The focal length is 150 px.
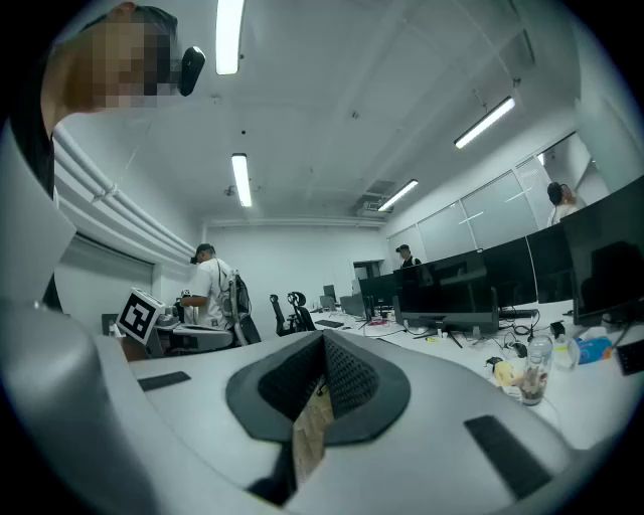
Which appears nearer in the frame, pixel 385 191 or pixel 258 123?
pixel 258 123

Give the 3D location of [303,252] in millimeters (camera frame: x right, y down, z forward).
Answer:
(-537, -79, 3768)

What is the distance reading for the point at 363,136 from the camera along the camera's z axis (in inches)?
91.15

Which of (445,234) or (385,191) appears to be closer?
(445,234)

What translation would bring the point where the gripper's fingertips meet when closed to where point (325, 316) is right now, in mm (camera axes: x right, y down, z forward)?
(17, 840, 2049)

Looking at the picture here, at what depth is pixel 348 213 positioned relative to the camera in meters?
4.50

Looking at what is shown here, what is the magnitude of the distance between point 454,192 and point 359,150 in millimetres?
2134

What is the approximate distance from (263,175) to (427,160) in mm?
3720

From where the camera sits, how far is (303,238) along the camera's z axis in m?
3.87

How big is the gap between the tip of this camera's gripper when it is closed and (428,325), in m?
1.14

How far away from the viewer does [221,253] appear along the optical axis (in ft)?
10.12

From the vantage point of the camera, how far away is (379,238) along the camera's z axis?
478.1 centimetres

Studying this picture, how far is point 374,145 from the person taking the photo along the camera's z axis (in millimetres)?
2530

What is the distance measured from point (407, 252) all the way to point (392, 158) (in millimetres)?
2006

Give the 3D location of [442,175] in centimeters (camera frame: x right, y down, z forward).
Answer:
(256.7, -176.7, 259.7)

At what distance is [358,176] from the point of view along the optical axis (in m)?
3.35

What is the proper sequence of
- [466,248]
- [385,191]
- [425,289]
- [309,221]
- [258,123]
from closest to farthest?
[425,289]
[258,123]
[466,248]
[309,221]
[385,191]

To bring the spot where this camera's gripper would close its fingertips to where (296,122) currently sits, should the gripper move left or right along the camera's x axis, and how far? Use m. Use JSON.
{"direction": "left", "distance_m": 0.422}

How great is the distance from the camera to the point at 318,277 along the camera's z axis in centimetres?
375.0

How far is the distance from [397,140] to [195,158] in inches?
145.97

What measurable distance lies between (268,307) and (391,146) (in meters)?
4.30

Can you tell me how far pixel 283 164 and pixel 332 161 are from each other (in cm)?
99.6

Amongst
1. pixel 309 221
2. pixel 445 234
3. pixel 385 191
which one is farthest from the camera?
pixel 385 191

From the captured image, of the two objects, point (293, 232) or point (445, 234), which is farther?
point (293, 232)

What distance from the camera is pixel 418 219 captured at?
134.31 inches

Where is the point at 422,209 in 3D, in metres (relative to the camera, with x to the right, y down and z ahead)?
(2.384, -1.140, 3.267)

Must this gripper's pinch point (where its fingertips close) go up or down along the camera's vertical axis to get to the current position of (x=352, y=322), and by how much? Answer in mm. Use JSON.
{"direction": "down", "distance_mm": 686}
